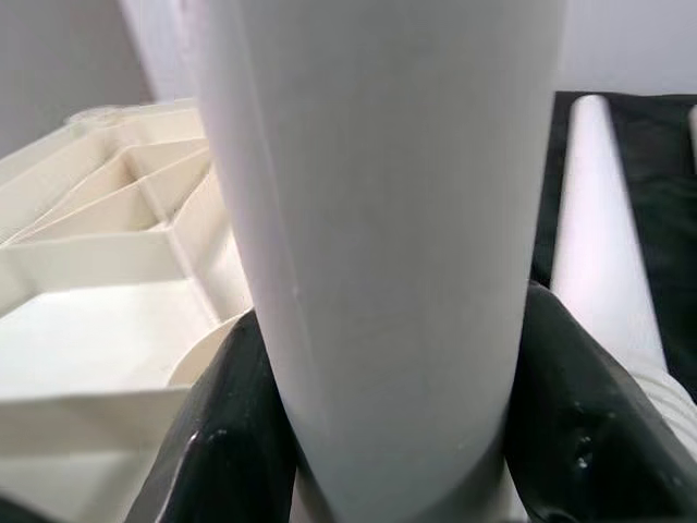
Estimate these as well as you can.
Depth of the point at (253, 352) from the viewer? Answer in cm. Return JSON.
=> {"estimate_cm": 6.4}
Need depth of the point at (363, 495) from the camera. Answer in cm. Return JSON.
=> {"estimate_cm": 6.1}
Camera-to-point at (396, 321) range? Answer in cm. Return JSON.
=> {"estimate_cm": 5.1}
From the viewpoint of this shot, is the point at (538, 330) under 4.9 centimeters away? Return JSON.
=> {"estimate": false}
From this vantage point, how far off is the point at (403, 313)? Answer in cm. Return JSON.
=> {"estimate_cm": 5.1}
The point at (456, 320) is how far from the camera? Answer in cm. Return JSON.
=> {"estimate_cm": 5.2}
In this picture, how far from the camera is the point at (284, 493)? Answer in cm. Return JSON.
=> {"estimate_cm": 6.0}
